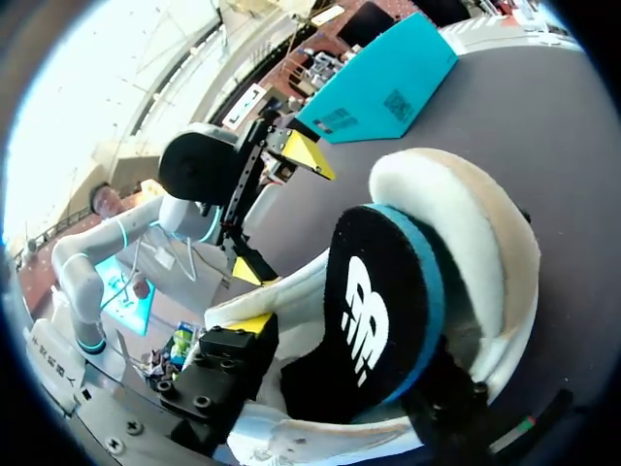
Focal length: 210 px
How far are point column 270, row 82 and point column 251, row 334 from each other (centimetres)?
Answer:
767.3 centimetres
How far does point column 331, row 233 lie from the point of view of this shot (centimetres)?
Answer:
31.1 centimetres
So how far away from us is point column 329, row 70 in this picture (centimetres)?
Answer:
317.5 centimetres
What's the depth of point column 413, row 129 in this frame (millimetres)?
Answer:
264 millimetres
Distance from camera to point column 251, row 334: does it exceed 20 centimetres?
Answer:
no
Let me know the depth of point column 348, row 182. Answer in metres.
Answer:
0.353 metres
